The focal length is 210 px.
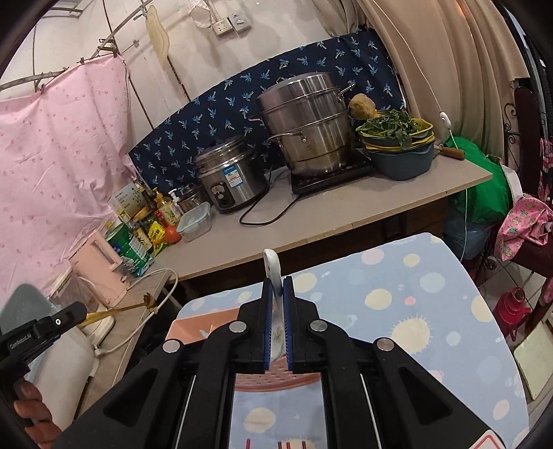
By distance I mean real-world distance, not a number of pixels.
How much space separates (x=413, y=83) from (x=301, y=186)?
2.275ft

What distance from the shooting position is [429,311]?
256mm

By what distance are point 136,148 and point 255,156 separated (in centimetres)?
74.8

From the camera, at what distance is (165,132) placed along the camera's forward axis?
90.2 cm

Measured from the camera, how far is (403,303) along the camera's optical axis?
0.957 feet

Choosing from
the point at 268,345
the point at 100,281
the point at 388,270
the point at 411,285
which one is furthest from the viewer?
the point at 100,281

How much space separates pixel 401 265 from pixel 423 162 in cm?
33.7

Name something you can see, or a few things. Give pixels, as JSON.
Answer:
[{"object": "thin gold stick", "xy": [118, 311]}, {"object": "white ceramic spoon", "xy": [273, 273]}]

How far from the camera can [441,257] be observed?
0.318 metres

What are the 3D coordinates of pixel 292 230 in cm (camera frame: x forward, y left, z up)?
(55.5, -3.8, 0.4)

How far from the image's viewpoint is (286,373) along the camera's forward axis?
234 mm

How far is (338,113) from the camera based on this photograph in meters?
0.550

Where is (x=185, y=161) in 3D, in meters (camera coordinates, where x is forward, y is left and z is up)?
(1.013, 0.488, 0.371)

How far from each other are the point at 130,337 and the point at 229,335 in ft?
1.712

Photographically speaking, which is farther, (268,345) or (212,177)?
(212,177)

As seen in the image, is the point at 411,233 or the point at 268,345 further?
the point at 411,233

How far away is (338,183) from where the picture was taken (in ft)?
2.135

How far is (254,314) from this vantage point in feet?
0.286
